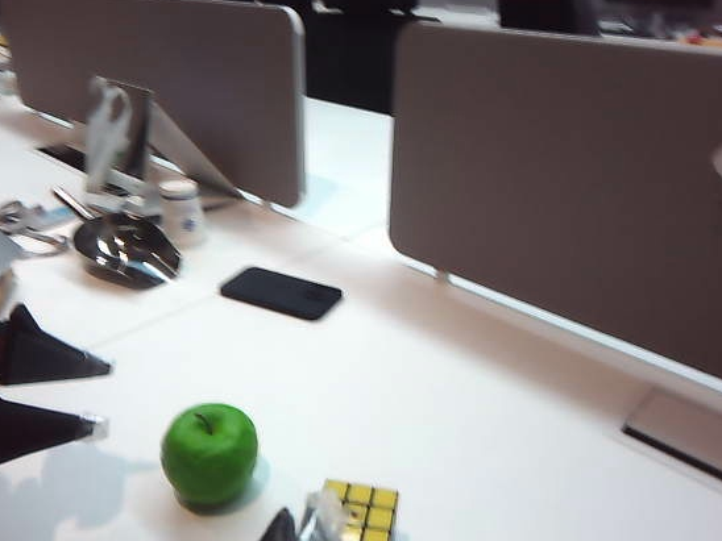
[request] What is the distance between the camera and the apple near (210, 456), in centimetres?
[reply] 47 centimetres
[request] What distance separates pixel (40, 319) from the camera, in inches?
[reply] 30 inches
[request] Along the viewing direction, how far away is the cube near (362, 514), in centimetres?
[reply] 43 centimetres
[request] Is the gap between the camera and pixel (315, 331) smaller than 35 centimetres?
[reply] no
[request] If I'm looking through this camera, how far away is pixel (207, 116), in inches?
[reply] 44 inches
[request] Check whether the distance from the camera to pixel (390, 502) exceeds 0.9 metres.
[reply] no
